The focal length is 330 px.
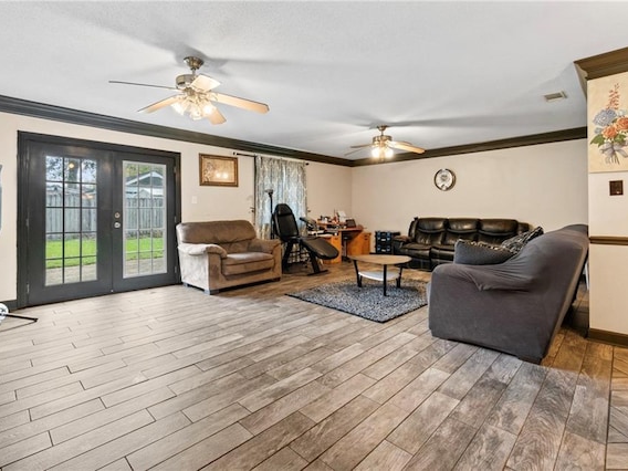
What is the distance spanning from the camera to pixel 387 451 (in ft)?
5.00

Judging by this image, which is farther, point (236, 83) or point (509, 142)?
point (509, 142)

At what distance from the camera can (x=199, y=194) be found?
5.21 metres

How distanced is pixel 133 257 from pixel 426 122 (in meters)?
4.45

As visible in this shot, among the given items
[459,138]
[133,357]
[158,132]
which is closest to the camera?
[133,357]

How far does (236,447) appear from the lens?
1536 millimetres

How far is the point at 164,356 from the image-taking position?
2.50 m

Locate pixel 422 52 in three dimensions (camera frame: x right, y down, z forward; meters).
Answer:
(0.84, -1.42, 2.61)

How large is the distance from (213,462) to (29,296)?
366 cm

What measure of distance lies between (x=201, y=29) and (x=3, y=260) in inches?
133

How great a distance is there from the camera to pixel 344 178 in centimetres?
792

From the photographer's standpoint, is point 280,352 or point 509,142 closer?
point 280,352

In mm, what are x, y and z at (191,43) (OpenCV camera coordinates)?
(-887, -1391, 2405)

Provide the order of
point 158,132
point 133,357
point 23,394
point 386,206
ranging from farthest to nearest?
1. point 386,206
2. point 158,132
3. point 133,357
4. point 23,394

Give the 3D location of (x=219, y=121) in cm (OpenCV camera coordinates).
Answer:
(-91, -110, 320)

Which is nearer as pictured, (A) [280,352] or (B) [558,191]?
(A) [280,352]

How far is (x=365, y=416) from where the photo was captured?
1.78 meters

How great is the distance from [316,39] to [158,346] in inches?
104

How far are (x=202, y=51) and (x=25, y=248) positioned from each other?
10.2ft

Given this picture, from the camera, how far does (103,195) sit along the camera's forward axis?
14.0 ft

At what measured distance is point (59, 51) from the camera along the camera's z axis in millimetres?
2504

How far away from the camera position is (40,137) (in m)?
3.76

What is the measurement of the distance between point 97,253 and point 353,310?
3.33 meters
